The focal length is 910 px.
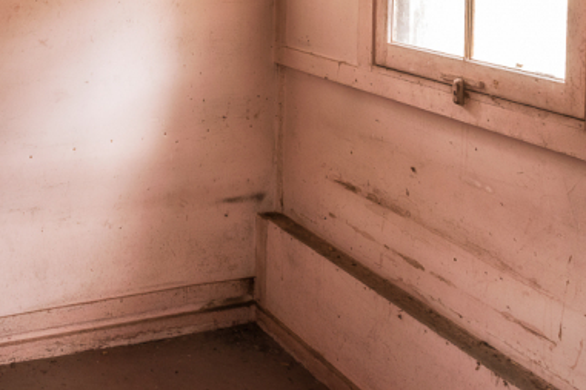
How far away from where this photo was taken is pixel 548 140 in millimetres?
2949

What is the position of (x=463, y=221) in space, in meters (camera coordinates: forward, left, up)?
(3.45, -0.63, -0.10)

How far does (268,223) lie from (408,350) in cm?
126

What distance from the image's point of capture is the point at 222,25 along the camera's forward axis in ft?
14.8

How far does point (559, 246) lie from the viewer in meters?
3.03

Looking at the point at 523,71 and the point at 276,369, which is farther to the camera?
the point at 276,369

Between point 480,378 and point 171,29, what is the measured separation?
7.22 feet

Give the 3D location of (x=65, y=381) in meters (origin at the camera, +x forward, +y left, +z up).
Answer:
(4.26, 1.07, -0.88)

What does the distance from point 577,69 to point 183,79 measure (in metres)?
2.18

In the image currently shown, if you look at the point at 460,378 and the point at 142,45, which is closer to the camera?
the point at 460,378

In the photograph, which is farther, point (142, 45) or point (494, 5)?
point (142, 45)

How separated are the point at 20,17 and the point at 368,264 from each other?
193cm

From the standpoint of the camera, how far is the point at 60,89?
421cm

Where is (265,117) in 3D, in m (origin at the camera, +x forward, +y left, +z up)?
(4.72, 0.14, 0.40)

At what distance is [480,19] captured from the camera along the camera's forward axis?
3.23 metres

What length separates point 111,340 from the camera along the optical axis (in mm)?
4599

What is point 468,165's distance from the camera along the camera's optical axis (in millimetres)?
3390

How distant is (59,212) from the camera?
435 centimetres

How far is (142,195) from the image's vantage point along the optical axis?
453 cm

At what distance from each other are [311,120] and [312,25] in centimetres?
47

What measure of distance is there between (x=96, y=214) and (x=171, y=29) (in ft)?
3.21
